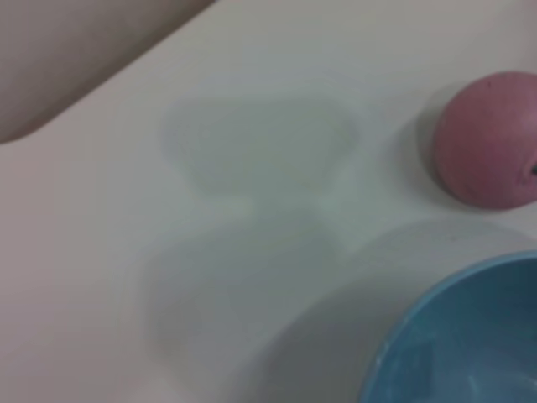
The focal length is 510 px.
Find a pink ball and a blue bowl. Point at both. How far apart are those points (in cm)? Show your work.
Pink ball: pixel (485, 138), depth ≈ 22.8 cm
Blue bowl: pixel (463, 346), depth ≈ 23.6 cm
Offset across the image ≈ 9.5 cm
Depth offset = 23.6 - 22.8 = 0.8 cm
Total distance = sqrt(offset across the image^2 + depth offset^2) = sqrt(9.5^2 + 0.8^2) = 9.5 cm
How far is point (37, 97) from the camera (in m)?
0.310
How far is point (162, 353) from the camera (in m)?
0.258
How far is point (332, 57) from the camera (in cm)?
29.2
